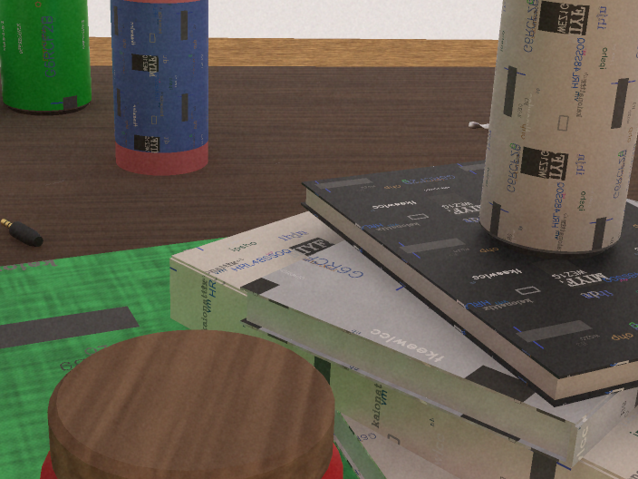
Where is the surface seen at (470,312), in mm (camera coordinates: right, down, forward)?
(49, 24, 337)

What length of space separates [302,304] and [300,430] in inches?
5.51

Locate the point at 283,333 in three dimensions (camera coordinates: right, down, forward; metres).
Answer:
(-0.013, 0.033, 0.365)

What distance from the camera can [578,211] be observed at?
36.6 centimetres

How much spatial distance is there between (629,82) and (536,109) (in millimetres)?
32

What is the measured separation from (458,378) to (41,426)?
16.4cm

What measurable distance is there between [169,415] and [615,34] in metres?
0.207

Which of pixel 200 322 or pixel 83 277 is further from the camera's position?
pixel 83 277

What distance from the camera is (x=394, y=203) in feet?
1.393

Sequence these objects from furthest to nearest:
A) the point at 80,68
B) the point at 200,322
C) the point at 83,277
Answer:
the point at 80,68
the point at 83,277
the point at 200,322

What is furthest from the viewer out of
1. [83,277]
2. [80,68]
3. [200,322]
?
[80,68]

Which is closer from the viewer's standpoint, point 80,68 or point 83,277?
point 83,277

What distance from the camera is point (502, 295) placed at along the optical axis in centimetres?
34.8

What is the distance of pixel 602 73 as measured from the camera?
34.7 centimetres

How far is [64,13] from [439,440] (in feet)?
1.673

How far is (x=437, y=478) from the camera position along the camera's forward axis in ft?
1.119

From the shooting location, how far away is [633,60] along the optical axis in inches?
13.80

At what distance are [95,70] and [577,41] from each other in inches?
24.81

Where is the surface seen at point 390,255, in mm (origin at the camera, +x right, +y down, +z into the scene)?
(26, 6, 384)

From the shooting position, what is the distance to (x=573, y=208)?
0.366m

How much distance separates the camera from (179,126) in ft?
2.117

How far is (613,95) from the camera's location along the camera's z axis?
0.352 m
